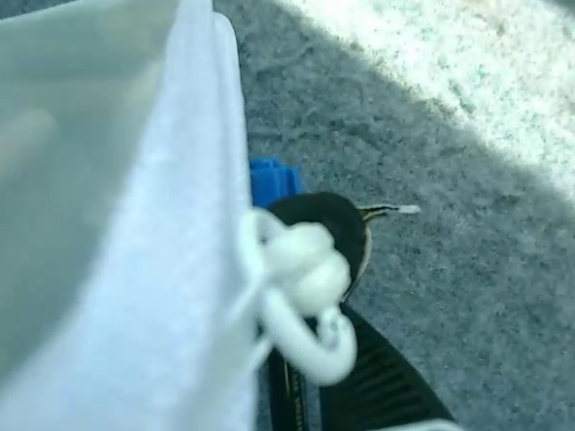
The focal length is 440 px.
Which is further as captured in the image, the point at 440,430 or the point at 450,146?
the point at 450,146

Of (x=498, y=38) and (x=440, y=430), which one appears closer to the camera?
(x=440, y=430)

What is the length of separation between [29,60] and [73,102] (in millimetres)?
23

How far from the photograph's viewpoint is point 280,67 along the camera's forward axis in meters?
0.188

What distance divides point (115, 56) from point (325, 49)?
8.5cm

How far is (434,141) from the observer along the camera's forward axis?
0.608ft

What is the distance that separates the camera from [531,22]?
0.181 m

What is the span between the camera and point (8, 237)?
17.7 cm

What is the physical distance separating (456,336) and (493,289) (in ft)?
0.084

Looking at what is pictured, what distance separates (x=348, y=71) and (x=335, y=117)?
20mm

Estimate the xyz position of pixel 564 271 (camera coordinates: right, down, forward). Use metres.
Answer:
(0.118, 0.024, 0.184)

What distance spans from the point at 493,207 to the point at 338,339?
0.118 meters

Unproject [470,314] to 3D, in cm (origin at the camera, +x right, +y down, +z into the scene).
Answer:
(7.9, 4.3, 18.7)

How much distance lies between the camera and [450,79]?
184 mm

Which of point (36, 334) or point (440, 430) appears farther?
point (36, 334)

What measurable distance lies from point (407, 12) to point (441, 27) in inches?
0.62

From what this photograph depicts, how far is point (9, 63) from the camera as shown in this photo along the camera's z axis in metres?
0.177

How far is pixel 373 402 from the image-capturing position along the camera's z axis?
87mm

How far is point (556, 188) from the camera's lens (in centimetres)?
18.3

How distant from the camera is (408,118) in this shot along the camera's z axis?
0.610 ft

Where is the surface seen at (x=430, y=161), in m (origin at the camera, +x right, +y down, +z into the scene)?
(0.061, -0.023, 0.186)
